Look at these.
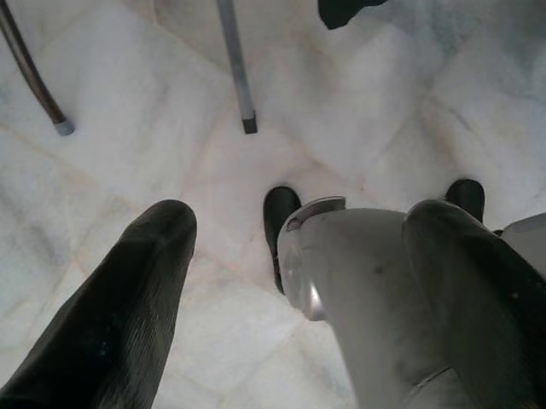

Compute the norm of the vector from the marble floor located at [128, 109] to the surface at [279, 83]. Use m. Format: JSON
{"value_m": 0.261}
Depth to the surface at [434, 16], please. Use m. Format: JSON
{"value_m": 0.572}
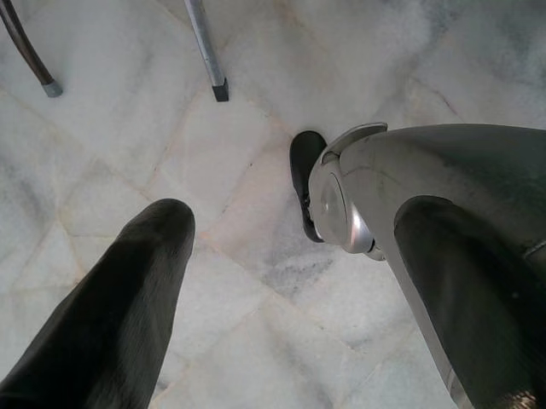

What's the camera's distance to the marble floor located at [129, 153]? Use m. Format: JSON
{"value_m": 0.611}
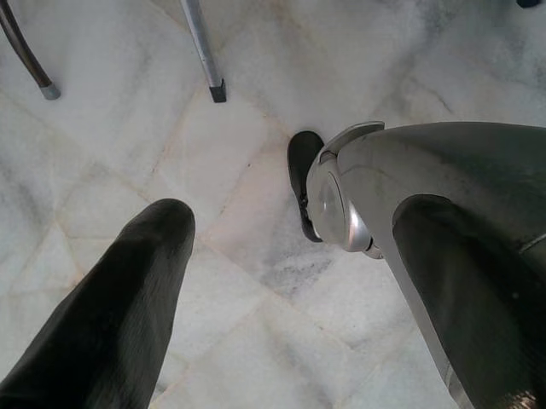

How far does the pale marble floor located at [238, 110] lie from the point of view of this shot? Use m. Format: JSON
{"value_m": 0.590}
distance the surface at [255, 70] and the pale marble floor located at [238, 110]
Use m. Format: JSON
{"value_m": 0.073}
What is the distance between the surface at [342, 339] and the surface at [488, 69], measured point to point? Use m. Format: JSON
{"value_m": 0.541}
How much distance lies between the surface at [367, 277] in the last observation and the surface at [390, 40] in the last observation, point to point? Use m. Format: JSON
{"value_m": 0.414}
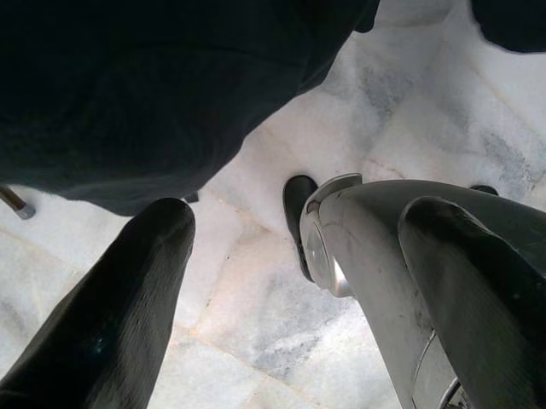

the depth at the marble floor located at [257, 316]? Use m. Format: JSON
{"value_m": 0.634}
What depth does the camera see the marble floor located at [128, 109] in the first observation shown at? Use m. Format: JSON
{"value_m": 0.574}
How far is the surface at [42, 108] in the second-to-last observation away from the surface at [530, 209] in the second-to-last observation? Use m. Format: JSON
{"value_m": 0.731}
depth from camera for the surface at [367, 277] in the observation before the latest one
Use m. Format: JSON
{"value_m": 0.624}
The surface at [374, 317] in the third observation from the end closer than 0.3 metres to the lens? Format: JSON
{"value": false}
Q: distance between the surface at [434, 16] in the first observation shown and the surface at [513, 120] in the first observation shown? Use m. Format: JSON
{"value_m": 0.228}
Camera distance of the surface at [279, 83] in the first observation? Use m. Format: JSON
{"value_m": 0.573}
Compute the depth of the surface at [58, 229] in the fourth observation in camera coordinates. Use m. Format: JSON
{"value_m": 0.615}
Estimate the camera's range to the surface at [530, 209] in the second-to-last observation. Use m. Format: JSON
{"value_m": 0.086}
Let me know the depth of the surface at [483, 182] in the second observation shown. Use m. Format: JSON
{"value_m": 0.119}
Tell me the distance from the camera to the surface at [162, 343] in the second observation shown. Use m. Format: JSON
{"value_m": 0.077}
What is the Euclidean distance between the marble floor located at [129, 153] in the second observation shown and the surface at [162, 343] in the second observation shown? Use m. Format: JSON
{"value_m": 0.596}
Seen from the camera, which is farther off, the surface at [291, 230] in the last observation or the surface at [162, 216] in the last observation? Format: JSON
{"value": "surface at [291, 230] in the last observation"}
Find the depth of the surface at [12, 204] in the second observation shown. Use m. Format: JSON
{"value_m": 0.640}
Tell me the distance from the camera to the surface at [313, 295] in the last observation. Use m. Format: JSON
{"value_m": 0.629}
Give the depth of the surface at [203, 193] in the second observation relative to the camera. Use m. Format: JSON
{"value_m": 0.613}
